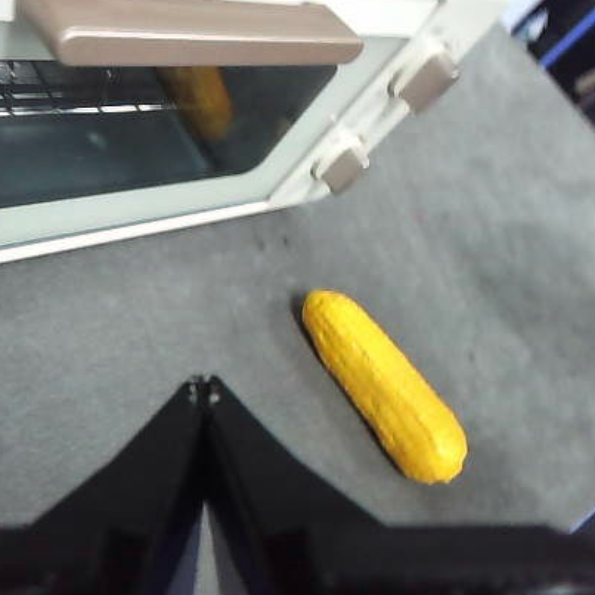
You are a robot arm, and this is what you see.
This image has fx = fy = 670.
required gripper move to reach the bar handle at 189,28: 0.5 cm left, then 6.6 cm up, then 12.1 cm forward
gripper advance to level with the corn at 383,384: 24.7 cm
hand lateral shift for the corn at 383,384: 10.7 cm right
